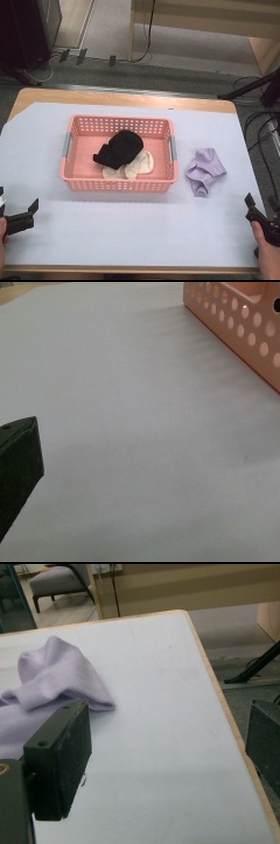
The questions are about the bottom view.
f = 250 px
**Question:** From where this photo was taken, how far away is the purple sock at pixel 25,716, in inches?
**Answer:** The camera is 7.4 in from the purple sock at pixel 25,716.

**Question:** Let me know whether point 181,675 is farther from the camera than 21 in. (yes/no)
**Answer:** No.

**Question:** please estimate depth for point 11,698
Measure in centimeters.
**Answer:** Roughly 21.6 cm from the viewpoint.

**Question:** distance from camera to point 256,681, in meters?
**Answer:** Depth: 1.357 m.

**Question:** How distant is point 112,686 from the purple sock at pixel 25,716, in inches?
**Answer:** They're about 3.6 in apart.

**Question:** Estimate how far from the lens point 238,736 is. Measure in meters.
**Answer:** Point 238,736 sits about 0.175 m away.

